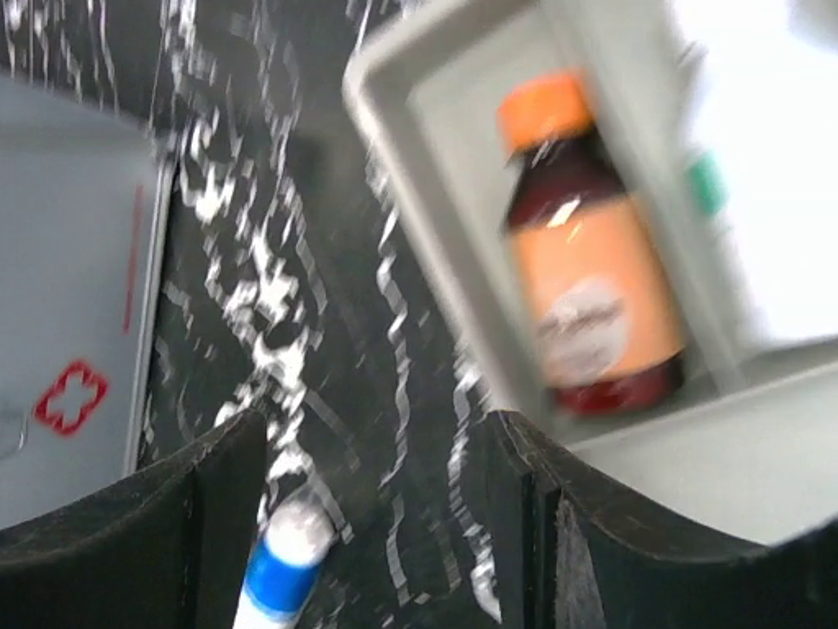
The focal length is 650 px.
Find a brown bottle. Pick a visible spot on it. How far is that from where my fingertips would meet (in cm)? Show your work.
Where the fingertips would meet: pixel (373, 421), depth ≈ 14.9 cm
Brown bottle: pixel (601, 308), depth ≈ 18.4 cm
Ahead = object depth - fingertip depth = 18.4 - 14.9 = 3.5 cm
Right of the fingertips ≈ 6.3 cm
Down from the fingertips ≈ -2.8 cm
Total distance = √(ahead² + right² + down²) = √(3.5² + 6.3² + (-2.8)²) = 7.7 cm
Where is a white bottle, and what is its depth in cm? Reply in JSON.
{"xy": [794, 153], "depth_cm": 15.7}
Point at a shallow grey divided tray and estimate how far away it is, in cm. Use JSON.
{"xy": [773, 444], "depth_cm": 21.3}
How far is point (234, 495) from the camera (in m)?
0.119
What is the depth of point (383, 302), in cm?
26.8
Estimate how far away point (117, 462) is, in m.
0.343
